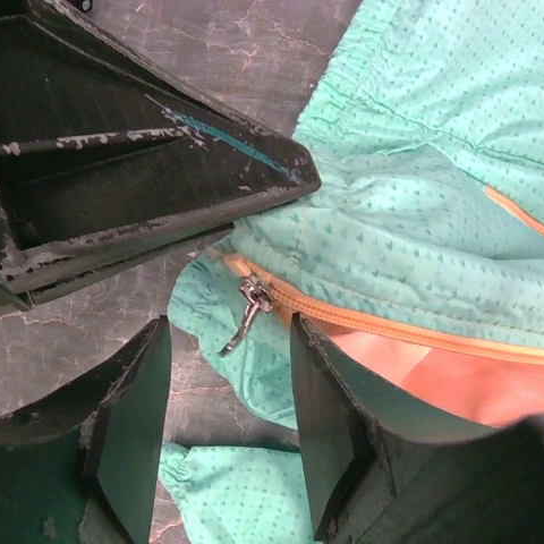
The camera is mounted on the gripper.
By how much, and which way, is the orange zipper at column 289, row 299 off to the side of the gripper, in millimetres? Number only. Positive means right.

+17

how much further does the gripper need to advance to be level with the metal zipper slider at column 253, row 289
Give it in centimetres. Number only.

0.7

